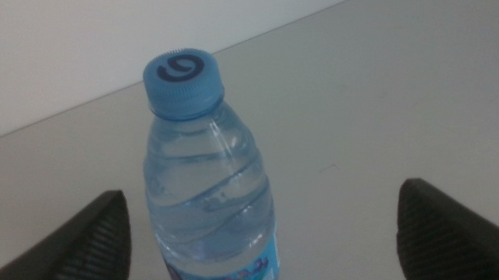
Query: Straight-line distance, gripper fingertips to the bottle?
Result: Roughly 4.1 in
